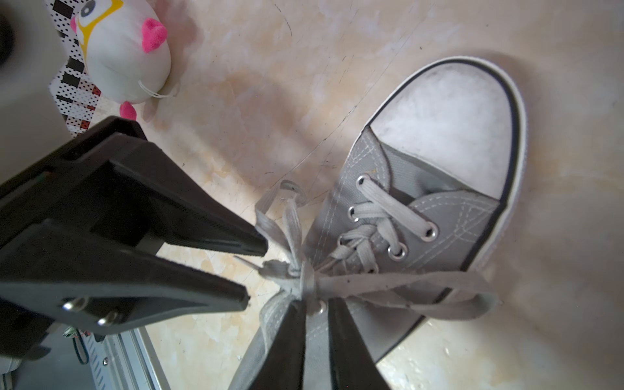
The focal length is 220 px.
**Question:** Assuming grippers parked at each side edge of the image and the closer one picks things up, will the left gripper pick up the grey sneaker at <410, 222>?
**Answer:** No.

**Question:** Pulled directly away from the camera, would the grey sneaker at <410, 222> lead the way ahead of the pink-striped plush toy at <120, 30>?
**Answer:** No.

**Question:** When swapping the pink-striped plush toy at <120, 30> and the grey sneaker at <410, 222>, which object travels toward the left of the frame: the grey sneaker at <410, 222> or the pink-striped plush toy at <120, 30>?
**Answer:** The grey sneaker.

